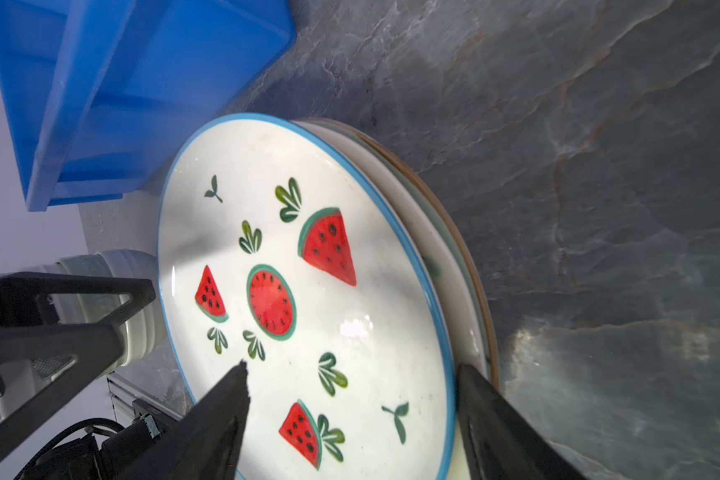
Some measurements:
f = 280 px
how far forward along the gripper's axis is the watermelon-print plate at (294, 262) relative to the finger tips
66mm.
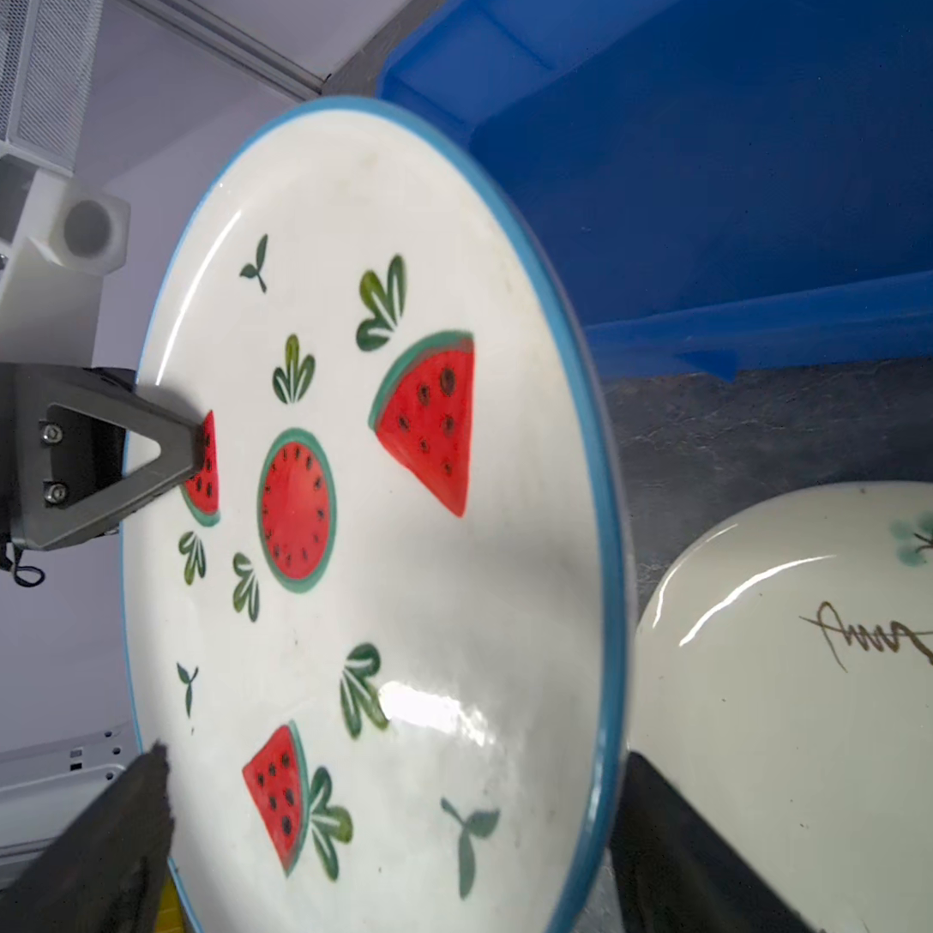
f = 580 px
how far forward along the gripper's axis is the plate at (358, 539) relative to the finger tips
51mm.
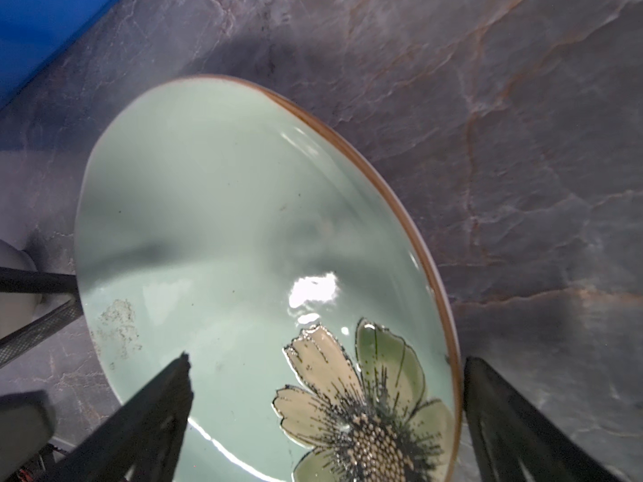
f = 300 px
how far forward along the gripper's axis is the painted flower at (361, 409) relative to the finger tips
9mm.
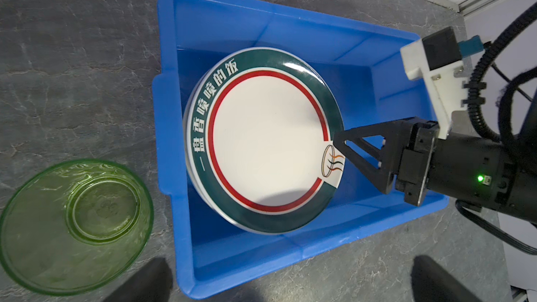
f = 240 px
how far forward along the gripper's axis is the green cup at (74, 228) relative to the finger tips
111mm.
